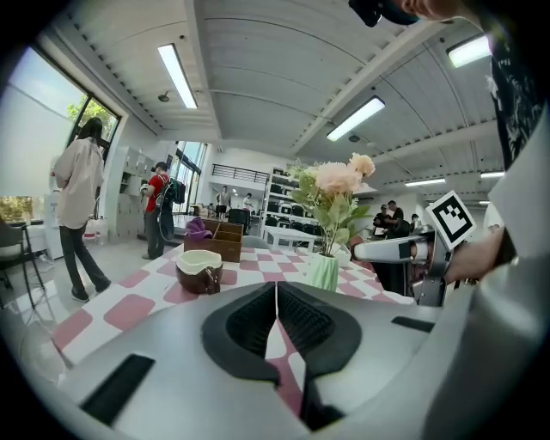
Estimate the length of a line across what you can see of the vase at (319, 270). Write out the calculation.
Actual size ≈ 4.6 cm
Edge pixels: (308, 268), (337, 275)
Apparent size = √((337 − 308)² + (275 − 268)²) = 30 px
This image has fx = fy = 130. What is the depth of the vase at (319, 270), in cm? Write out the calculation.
Depth = focal length × actual size / apparent size = 130 × 4.6 / 30 = 19.9 cm
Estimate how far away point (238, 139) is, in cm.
298.7
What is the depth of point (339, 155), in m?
3.160
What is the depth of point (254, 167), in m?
5.283
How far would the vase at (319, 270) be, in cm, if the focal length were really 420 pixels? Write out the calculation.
Depth = focal length × actual size / apparent size = 420 × 4.6 / 30 = 64.4 cm
